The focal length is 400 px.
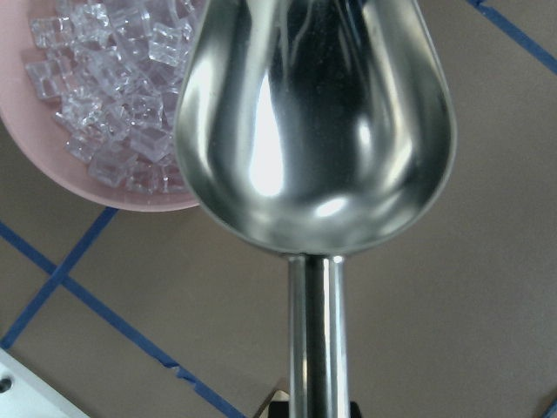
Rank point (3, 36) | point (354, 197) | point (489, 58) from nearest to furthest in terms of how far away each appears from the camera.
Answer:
point (354, 197)
point (3, 36)
point (489, 58)

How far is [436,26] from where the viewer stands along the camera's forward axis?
0.332 metres

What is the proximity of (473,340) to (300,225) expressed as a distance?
29.6cm

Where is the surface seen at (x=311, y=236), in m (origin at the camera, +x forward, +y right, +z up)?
(0.111, 0.009, -0.008)

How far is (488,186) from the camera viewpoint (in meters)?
0.335

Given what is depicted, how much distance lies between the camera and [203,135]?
0.120 m

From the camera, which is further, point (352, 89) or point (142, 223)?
point (142, 223)

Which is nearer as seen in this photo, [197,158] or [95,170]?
[197,158]

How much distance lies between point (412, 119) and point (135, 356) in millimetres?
312

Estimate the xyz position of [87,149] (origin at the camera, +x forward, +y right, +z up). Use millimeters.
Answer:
(276, -132, 40)

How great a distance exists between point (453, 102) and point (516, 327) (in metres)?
0.197

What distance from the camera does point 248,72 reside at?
0.386 feet

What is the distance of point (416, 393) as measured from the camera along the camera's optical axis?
340 mm

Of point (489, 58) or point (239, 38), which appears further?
point (489, 58)

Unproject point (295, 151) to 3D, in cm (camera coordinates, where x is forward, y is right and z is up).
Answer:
(11.3, 0.4, 1.6)

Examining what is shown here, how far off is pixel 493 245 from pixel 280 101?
11.44 inches

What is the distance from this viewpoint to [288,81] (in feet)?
0.381

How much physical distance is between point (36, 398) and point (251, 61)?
34.5 centimetres

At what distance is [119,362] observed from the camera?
339 millimetres

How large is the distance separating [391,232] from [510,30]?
0.309 metres

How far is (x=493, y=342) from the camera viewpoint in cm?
33.8

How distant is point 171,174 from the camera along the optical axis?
28.0cm

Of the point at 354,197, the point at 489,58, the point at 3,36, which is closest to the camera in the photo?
the point at 354,197
